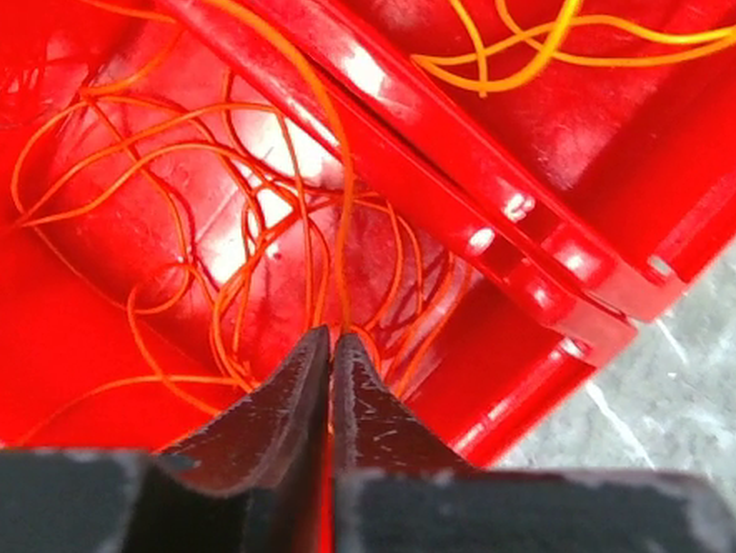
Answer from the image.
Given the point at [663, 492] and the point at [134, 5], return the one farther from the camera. the point at [134, 5]
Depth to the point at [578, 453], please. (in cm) 22.8cm
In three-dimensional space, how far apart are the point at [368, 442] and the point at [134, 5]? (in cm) 15.4cm
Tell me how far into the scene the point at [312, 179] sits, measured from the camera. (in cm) 20.3cm
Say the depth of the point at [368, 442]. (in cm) 8.5cm
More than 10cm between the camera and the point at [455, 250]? yes
